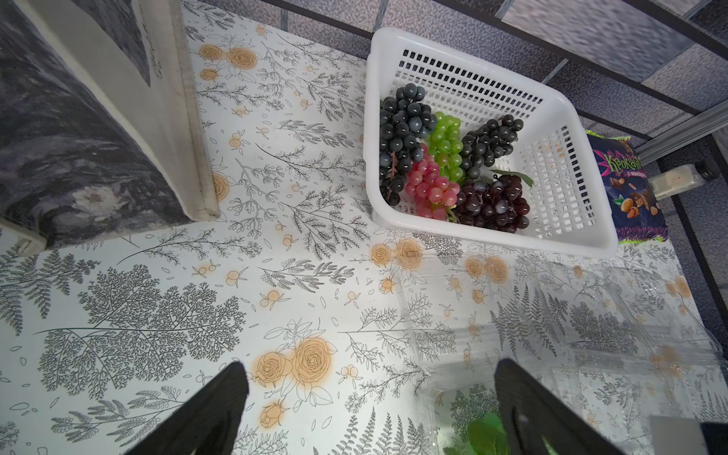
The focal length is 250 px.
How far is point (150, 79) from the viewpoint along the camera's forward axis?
9.42 inches

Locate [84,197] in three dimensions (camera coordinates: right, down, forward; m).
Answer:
(-0.258, -0.024, 0.232)

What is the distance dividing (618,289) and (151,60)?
74.6cm

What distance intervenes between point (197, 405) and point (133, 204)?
0.863ft

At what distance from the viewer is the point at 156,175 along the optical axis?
9.79 inches

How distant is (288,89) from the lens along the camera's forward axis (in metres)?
0.38

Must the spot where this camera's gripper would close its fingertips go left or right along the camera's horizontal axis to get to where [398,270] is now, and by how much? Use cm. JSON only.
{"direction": "right", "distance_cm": 4.1}

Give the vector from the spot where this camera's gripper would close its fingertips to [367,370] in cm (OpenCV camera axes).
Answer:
(0.0, 10.3, 19.5)

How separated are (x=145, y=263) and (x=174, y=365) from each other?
0.10 metres

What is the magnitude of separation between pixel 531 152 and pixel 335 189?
0.36m

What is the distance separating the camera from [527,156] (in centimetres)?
45.8

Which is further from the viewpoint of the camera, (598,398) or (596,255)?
(598,398)

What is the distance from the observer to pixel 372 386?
0.939 feet

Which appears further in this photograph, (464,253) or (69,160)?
(464,253)

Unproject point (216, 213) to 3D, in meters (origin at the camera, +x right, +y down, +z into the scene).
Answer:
(-0.172, -0.013, 0.291)

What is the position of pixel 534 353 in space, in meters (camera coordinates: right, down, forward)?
(0.236, 0.170, 0.362)

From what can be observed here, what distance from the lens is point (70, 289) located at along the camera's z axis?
23.6cm

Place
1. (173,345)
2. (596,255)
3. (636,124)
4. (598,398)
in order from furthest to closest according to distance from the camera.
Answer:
(636,124)
(598,398)
(596,255)
(173,345)

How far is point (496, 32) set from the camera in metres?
0.44

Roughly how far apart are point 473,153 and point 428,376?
1.032 feet

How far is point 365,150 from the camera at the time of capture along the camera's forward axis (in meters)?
0.26

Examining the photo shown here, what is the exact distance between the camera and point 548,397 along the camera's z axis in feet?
0.24

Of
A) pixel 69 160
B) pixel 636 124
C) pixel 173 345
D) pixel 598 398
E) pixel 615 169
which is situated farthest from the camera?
pixel 636 124

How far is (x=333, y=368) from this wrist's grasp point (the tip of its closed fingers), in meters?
0.21

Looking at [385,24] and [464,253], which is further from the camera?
[385,24]

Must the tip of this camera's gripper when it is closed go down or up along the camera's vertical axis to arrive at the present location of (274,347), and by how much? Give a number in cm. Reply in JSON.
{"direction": "down", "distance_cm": 6.9}

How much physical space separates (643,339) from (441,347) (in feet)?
1.30
